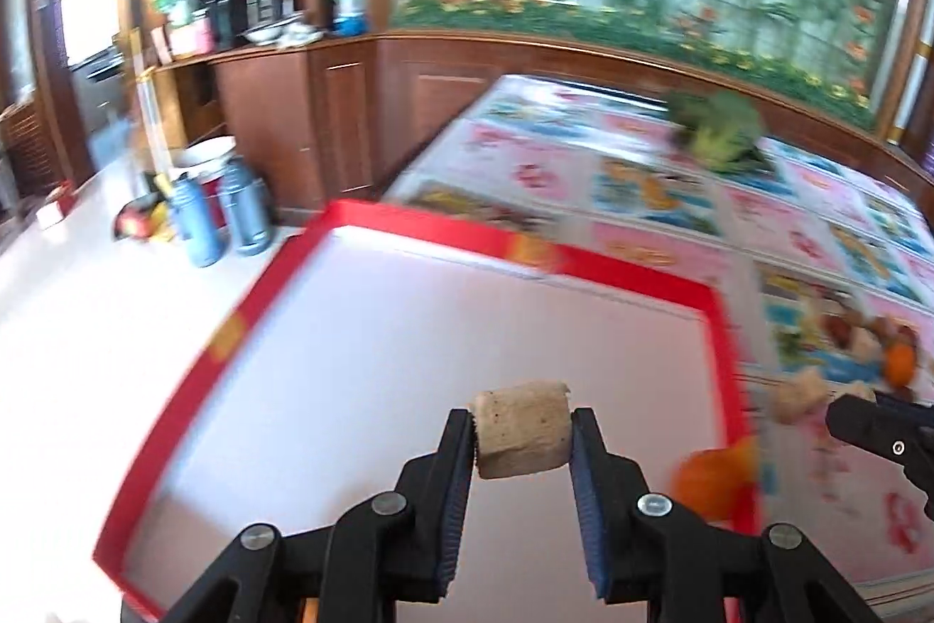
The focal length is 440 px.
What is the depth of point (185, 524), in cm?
12.9
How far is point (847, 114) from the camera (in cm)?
103.6
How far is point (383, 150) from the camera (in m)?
1.397
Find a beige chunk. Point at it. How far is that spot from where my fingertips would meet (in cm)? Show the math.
Where the fingertips would meet: pixel (516, 427), depth ≈ 13.1 cm
Beige chunk: pixel (520, 423), depth ≈ 10.9 cm
Ahead = object depth - fingertip depth = 10.9 - 13.1 = -2.2 cm
Right of the fingertips ≈ 0.1 cm
Down from the fingertips ≈ -0.7 cm
Total distance = √(ahead² + right² + down²) = √((-2.2)² + 0.1² + (-0.7)²) = 2.3 cm
